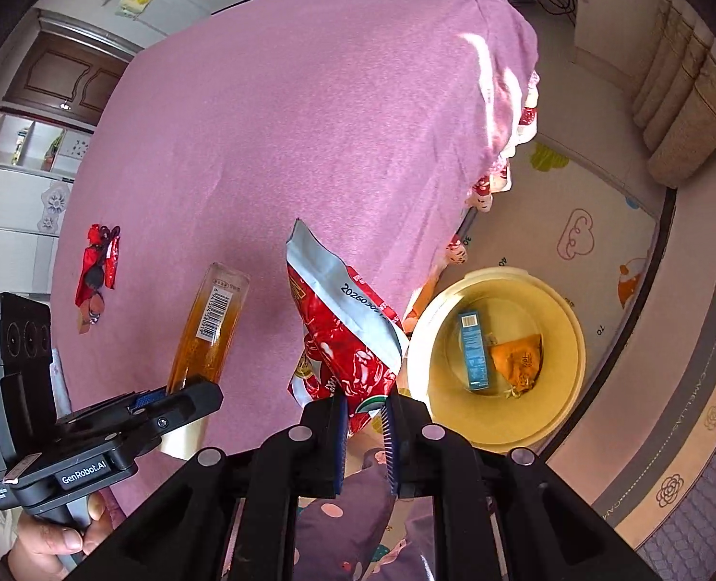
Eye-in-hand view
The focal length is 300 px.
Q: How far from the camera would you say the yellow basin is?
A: about 373 mm
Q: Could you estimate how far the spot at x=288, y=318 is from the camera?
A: about 256 mm
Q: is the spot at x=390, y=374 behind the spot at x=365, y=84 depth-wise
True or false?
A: false
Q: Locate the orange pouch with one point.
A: x=517, y=361
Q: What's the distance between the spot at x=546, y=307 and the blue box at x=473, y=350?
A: about 214 mm
